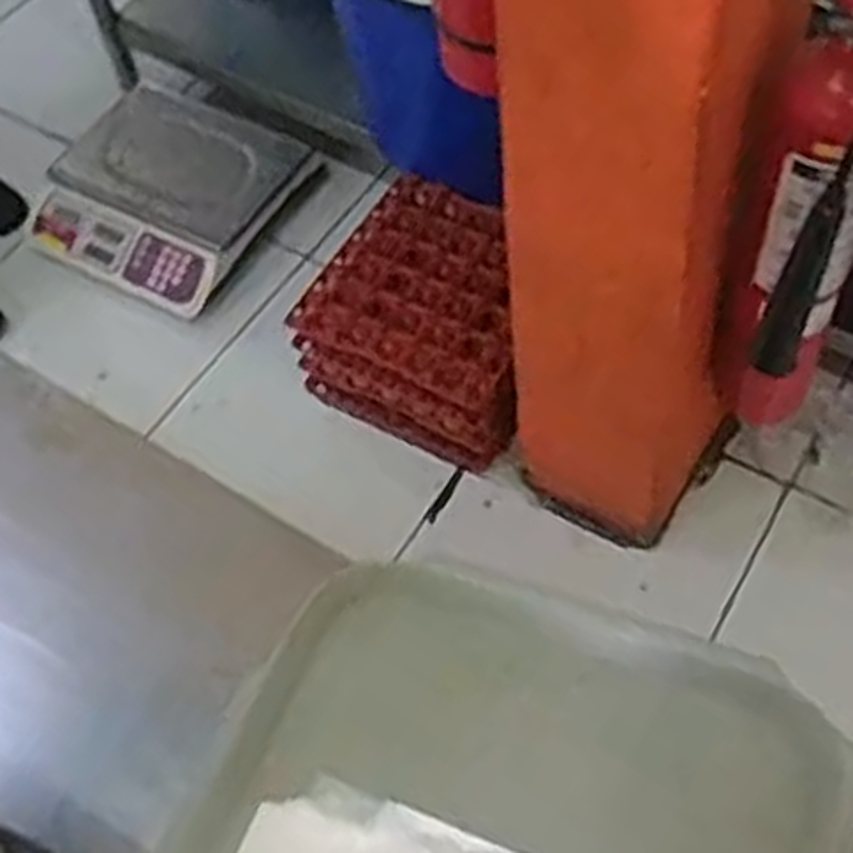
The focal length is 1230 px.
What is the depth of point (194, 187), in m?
1.804
